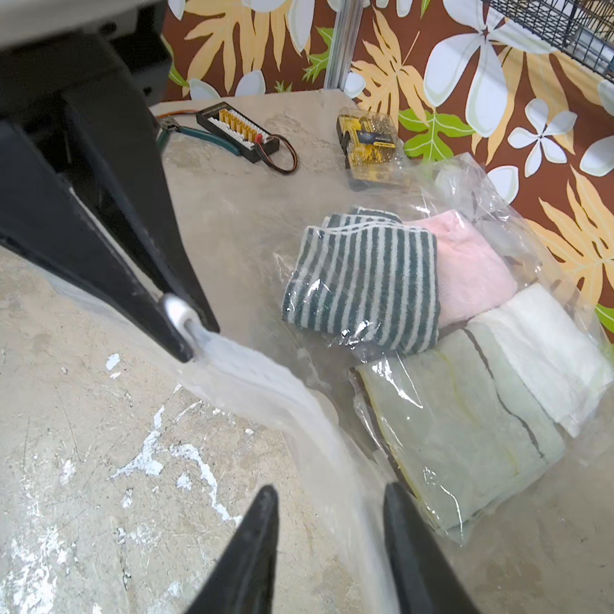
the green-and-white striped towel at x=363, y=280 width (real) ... 17.9 centimeters
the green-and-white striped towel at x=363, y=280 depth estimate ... 42.7 centimeters
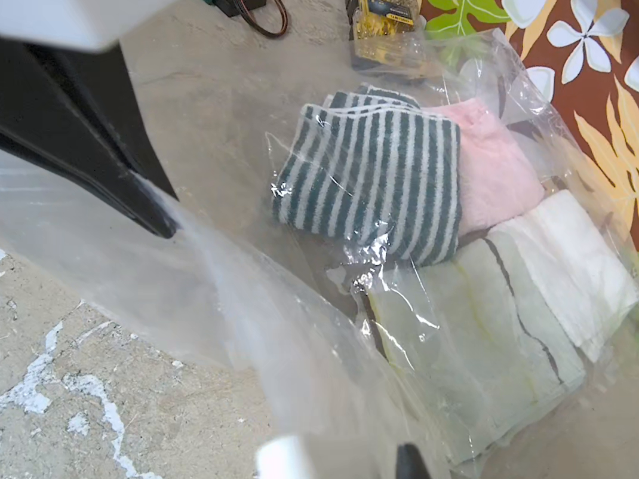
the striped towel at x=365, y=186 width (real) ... 17.6 centimeters
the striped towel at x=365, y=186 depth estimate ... 40.0 centimeters
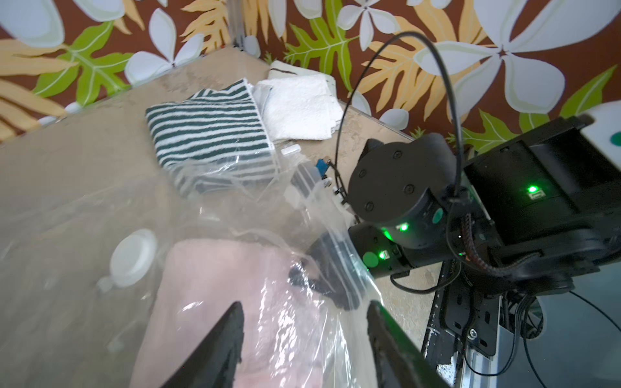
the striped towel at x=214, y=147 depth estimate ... 38.3 centimeters
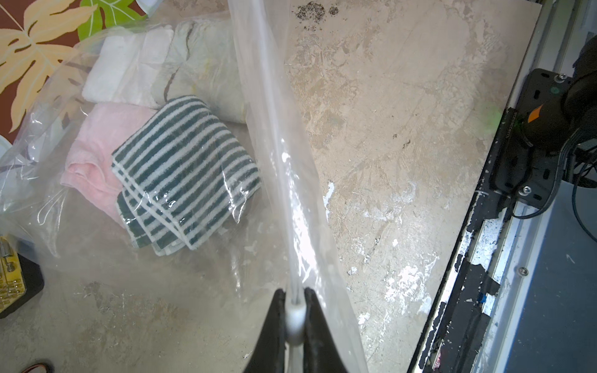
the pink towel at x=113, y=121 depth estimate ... 35.6 centimeters
